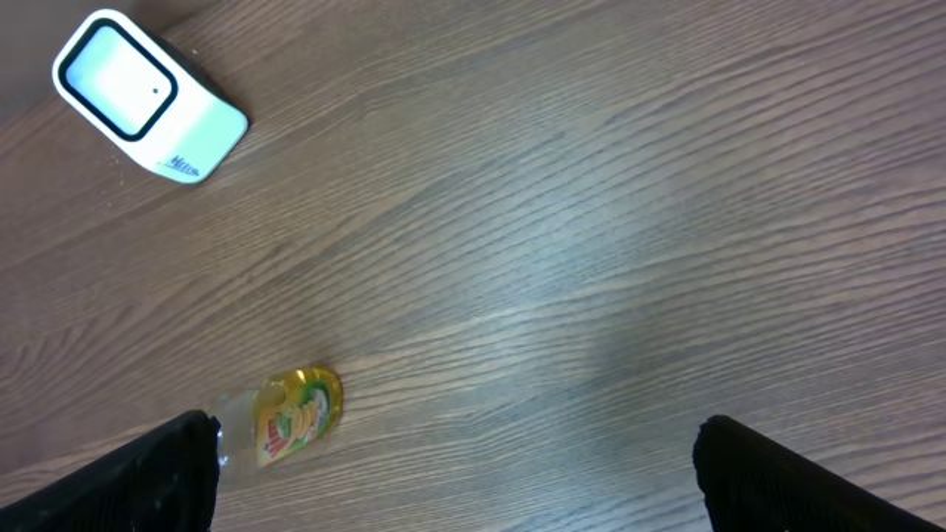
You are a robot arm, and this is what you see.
the bottle at [277, 415] left/right of gripper = left
remaining stroke from the fingertips to the bottle at [277, 415] (m) = 0.185
